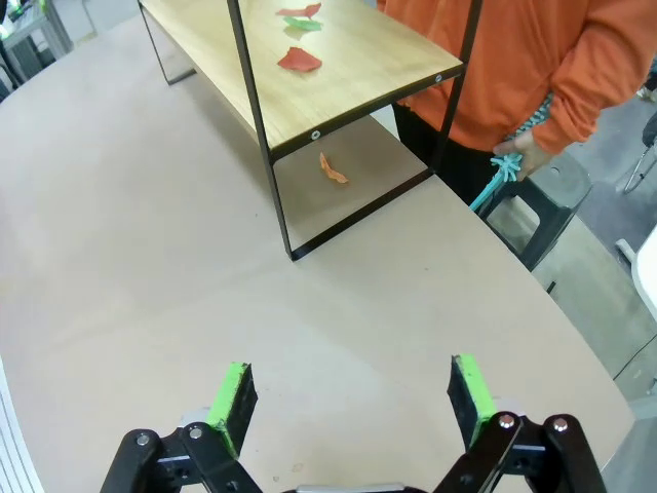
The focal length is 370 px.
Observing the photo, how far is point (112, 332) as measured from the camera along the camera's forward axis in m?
0.351

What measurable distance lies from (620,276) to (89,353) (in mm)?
1829

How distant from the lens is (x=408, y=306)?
358 mm

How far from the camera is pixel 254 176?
436 millimetres

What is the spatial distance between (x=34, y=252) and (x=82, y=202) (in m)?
0.101

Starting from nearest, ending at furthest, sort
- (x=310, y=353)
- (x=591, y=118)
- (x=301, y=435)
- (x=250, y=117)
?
1. (x=250, y=117)
2. (x=301, y=435)
3. (x=310, y=353)
4. (x=591, y=118)

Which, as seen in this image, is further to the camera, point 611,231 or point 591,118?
point 611,231

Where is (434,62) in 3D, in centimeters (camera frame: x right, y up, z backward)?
(9.6, 17.2, -28.8)

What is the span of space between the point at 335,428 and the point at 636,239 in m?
1.855

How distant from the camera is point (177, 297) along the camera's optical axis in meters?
0.368

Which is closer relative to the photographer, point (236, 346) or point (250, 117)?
point (250, 117)

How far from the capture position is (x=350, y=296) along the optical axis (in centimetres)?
36.5

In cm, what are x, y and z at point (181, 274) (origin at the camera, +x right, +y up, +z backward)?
(-15.7, -2.1, -38.0)

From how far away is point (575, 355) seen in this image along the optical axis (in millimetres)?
326

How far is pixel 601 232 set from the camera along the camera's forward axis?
4.529 ft

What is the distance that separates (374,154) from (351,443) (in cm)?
33.0

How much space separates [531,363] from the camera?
12.85 inches

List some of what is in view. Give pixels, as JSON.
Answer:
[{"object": "teal cord", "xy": [496, 181]}]
